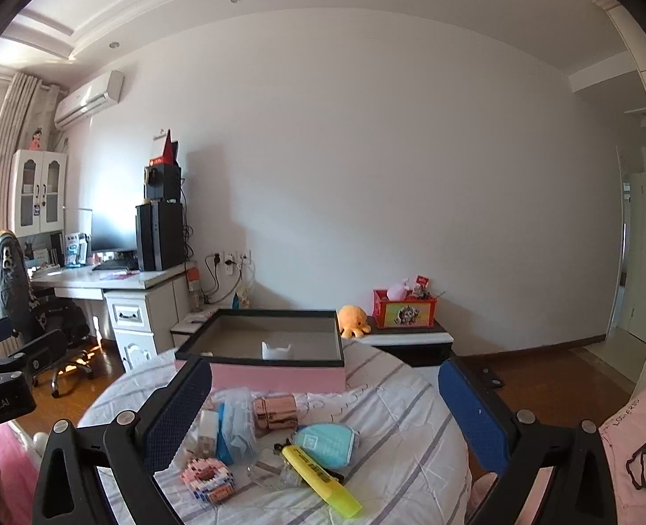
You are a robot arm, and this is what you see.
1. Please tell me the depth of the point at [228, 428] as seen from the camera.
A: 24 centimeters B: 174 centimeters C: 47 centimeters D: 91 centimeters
A: 24 centimeters
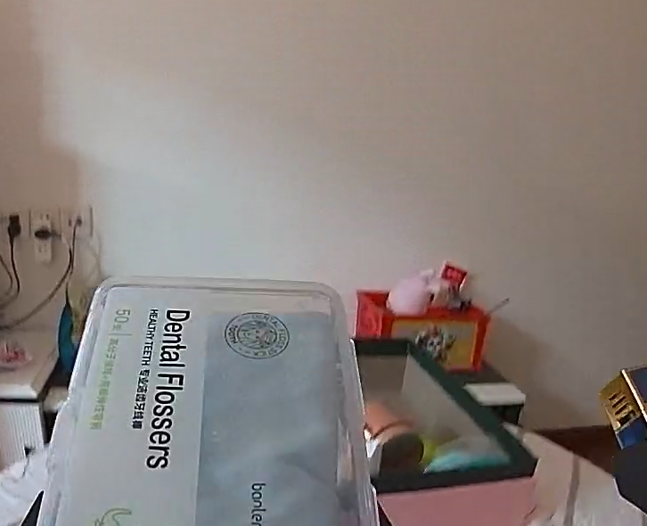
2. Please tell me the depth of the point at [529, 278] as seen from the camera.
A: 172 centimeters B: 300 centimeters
A: 172 centimeters
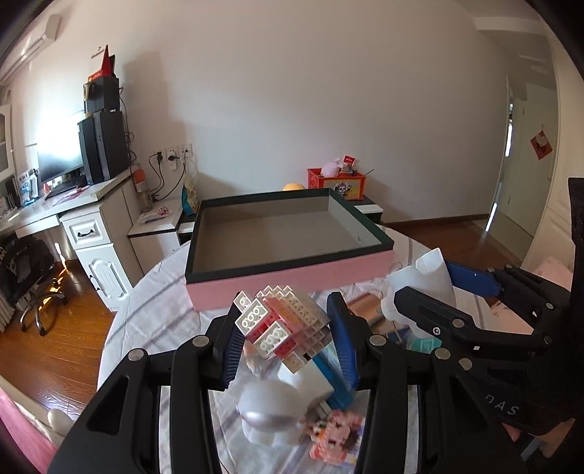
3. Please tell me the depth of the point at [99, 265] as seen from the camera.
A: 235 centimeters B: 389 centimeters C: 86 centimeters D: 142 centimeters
C: 86 centimeters
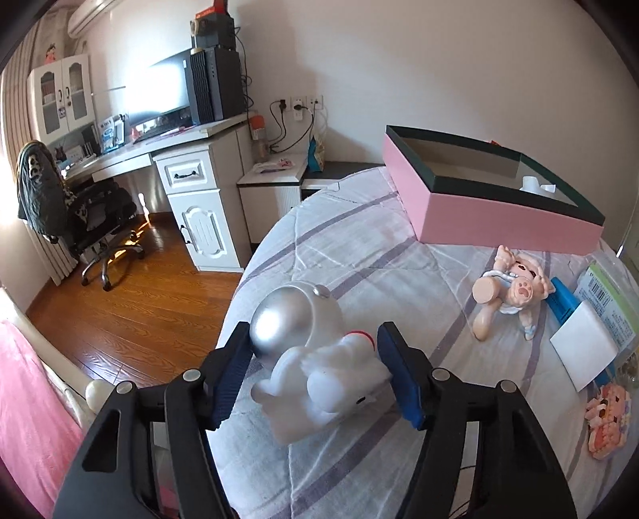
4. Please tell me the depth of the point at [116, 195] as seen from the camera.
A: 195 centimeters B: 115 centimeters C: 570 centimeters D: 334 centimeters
B: 115 centimeters
